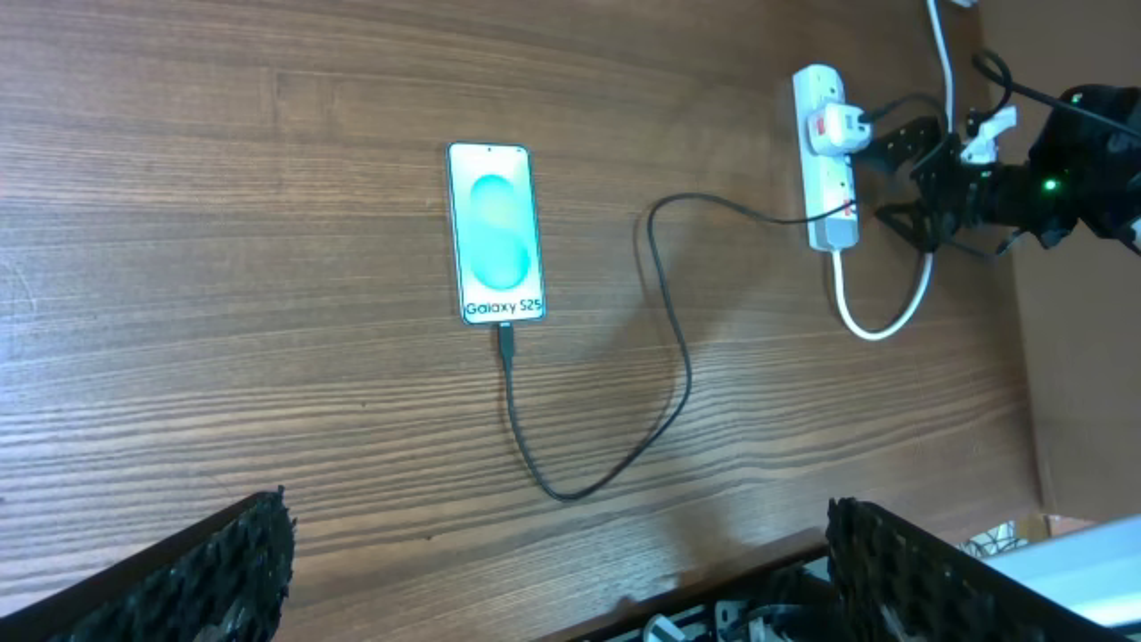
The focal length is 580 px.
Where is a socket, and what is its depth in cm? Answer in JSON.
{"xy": [817, 88], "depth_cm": 63.6}
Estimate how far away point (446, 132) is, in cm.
46.2
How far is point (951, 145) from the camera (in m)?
0.572
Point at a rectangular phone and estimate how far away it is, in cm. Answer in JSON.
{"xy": [489, 168], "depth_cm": 46.8}
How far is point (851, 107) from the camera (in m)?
0.608
